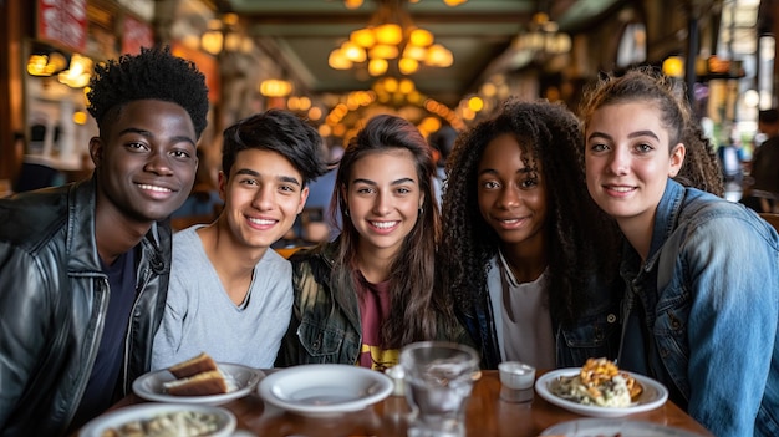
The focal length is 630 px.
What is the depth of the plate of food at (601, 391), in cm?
149.5
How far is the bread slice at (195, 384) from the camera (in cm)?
148.6
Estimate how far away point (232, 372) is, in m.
1.564
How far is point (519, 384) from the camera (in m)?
1.585
